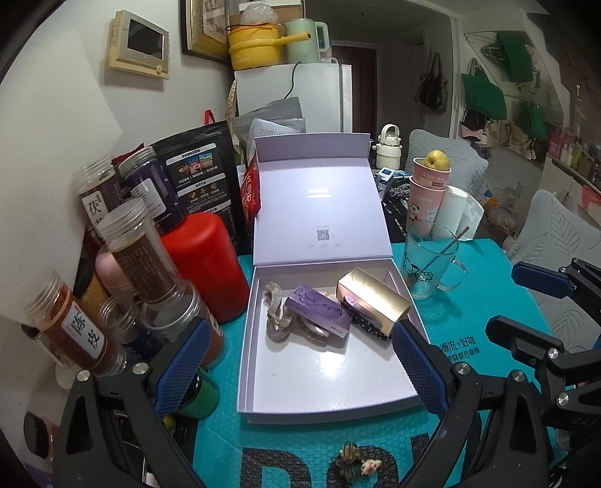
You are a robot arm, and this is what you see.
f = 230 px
Is it false that the yellow-green fruit located at <437, 160> sits right of the photo's centre?
no
After exchanging the two side halves of this picture, would the right half contain the yellow-green fruit located at <437, 160>?
no
If you spun the picture half a turn, which of the yellow-green fruit located at <437, 160> or the red canister would sit higher in the frame?
the red canister
Scanning this photo from top to bottom, which of the red canister or the yellow-green fruit located at <437, 160> do you reach last?
the red canister
